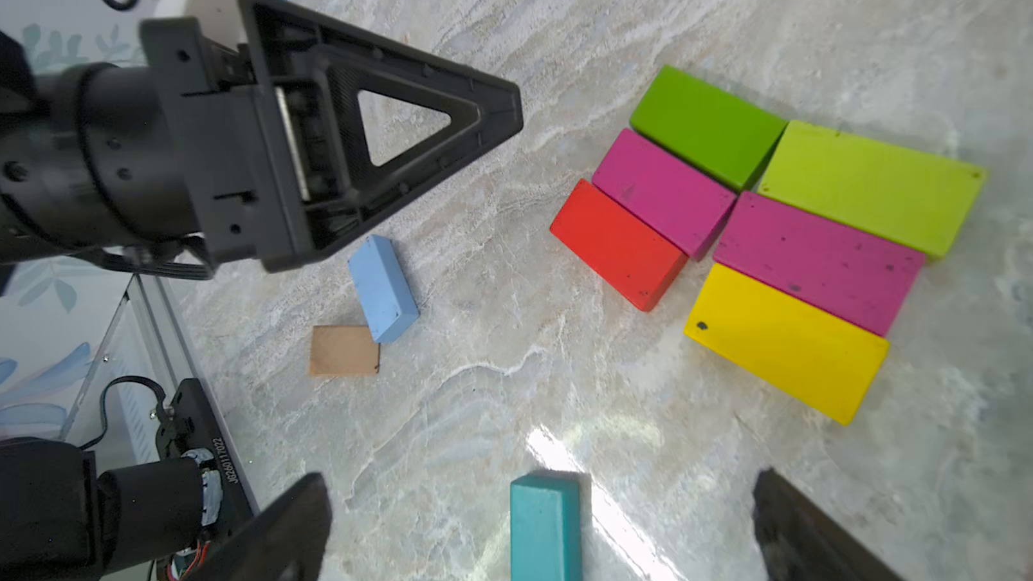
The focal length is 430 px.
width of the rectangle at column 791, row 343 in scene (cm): 3.0
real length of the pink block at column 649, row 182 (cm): 6.0
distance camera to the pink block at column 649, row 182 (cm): 19.1
